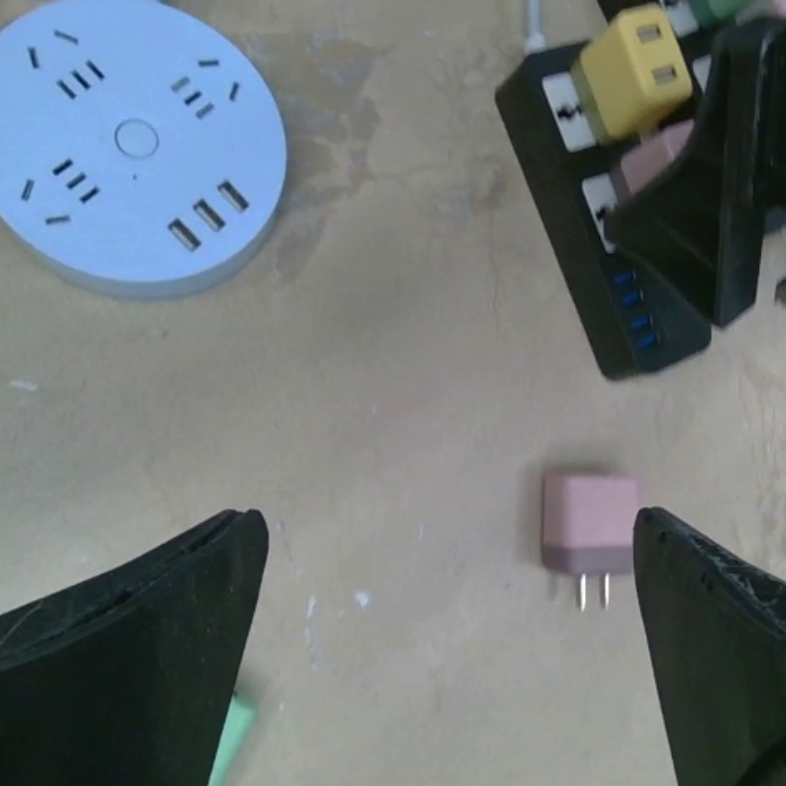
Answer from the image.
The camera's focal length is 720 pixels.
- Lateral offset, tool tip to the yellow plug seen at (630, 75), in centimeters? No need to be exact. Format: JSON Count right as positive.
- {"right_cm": 7}
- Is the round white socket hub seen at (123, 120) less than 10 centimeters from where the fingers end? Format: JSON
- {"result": false}
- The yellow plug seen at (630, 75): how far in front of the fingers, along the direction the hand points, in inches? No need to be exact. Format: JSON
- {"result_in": 8}
